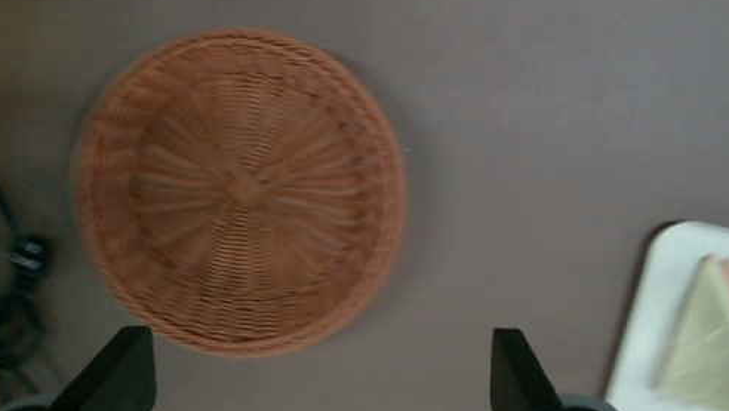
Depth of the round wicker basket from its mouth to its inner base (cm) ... 4
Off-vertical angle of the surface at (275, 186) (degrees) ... 88
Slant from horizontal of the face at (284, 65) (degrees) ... 57
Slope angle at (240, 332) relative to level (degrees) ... 53
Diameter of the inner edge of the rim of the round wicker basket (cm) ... 28
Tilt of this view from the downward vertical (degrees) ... 13
